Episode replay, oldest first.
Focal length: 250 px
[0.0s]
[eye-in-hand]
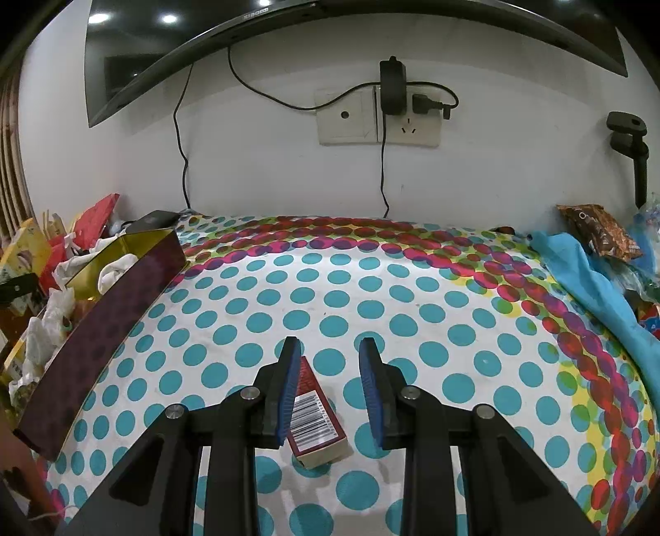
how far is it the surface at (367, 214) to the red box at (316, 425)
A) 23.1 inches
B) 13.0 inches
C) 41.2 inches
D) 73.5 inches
B)

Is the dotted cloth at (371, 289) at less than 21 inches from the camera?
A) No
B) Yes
B)

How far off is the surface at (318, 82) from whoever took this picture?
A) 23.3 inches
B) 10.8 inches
B)

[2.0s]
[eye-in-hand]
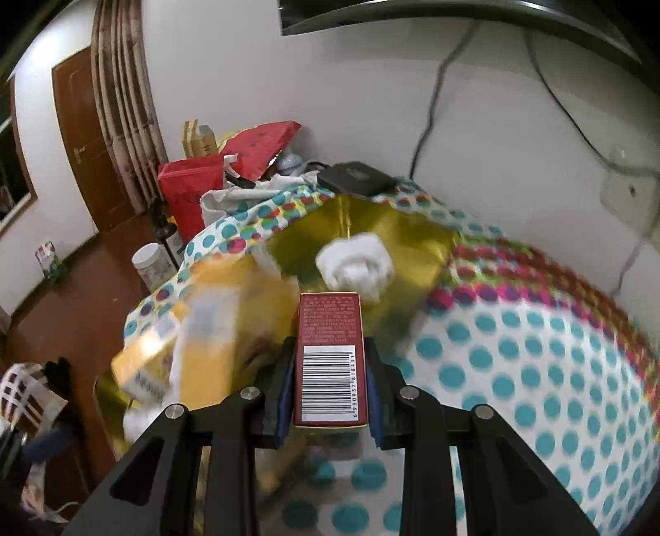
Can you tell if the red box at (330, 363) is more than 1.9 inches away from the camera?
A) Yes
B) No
A)

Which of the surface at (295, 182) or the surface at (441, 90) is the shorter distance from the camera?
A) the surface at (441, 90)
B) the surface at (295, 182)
A)

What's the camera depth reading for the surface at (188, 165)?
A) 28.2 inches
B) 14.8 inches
B)

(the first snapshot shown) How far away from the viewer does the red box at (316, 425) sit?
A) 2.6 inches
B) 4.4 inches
B)

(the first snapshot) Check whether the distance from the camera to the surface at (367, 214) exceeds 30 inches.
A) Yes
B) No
B)

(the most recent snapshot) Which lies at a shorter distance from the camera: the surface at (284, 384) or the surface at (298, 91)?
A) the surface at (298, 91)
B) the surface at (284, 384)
B)

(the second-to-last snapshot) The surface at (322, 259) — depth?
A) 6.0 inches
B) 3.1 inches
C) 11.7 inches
C)

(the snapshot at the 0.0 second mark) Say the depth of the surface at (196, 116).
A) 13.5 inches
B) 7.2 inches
A)

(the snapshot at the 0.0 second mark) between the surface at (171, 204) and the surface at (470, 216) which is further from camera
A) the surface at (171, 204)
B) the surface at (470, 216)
A)

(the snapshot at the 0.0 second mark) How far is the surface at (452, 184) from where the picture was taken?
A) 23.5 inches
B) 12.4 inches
B)

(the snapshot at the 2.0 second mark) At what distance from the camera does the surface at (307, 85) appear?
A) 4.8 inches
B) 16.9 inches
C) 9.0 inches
B)

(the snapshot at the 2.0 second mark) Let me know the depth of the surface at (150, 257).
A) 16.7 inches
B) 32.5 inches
A)

